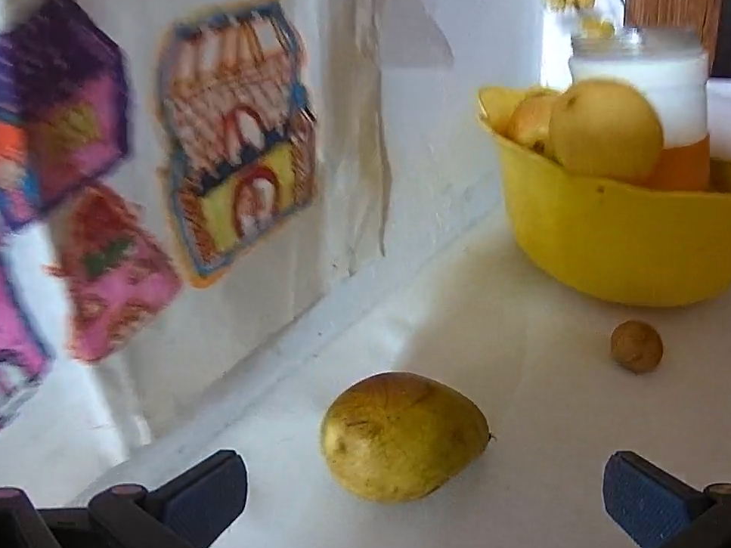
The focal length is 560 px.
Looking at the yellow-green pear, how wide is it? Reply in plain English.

That'd be about 0.059 m.

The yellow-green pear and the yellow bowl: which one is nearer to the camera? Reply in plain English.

The yellow-green pear is nearer.

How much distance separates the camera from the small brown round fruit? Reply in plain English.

0.281 m, roughly.

